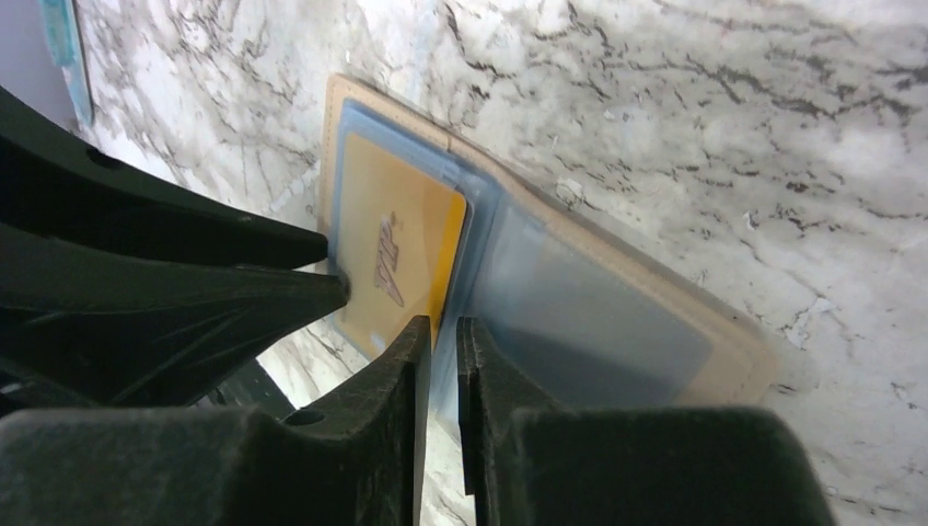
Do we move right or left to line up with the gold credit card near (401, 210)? left
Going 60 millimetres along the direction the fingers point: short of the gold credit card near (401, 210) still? no
